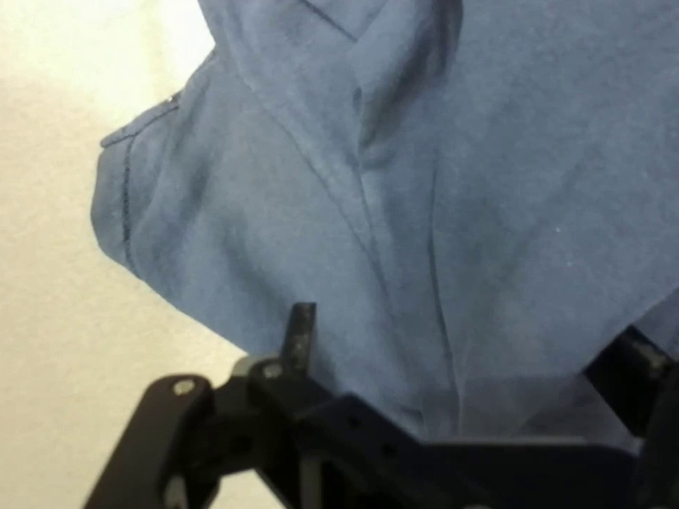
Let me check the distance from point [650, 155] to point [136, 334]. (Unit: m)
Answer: 0.210 m
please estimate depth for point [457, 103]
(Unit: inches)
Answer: 5.9 in
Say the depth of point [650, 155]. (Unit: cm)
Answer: 12.9 cm
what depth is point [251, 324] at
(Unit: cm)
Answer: 20.4 cm
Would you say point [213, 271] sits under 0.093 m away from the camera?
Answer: No
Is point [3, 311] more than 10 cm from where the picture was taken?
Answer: Yes
